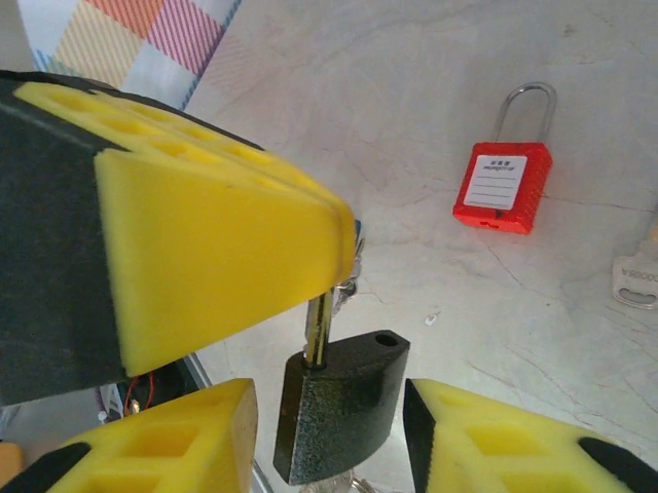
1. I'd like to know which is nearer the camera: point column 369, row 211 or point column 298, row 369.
point column 298, row 369
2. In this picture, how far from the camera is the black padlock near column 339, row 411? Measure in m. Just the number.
0.085
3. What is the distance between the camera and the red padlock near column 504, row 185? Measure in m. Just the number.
0.212
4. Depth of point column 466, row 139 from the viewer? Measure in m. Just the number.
0.260
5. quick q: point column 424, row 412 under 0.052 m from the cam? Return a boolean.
False
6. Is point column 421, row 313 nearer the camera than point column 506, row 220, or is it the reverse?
point column 506, row 220
